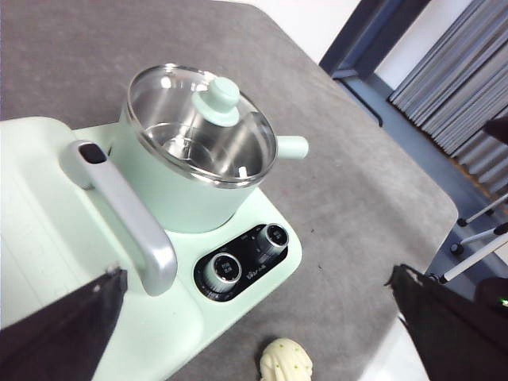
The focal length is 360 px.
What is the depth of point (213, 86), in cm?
32.7
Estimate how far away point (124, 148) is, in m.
0.331
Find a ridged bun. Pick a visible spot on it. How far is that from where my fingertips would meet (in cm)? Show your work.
Where the fingertips would meet: at (262, 277), depth ≈ 12.3 cm
Ridged bun: at (286, 361), depth ≈ 37.0 cm
Forward = object depth − fingertip depth = 37.0 − 12.3 = 24.7 cm
Right of the fingertips ≈ 2.6 cm
Down from the fingertips ≈ 14.5 cm
Distance = √(forward² + right² + down²) = √(24.7² + 2.6² + 14.5²) = 28.8 cm
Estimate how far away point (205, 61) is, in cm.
71.7
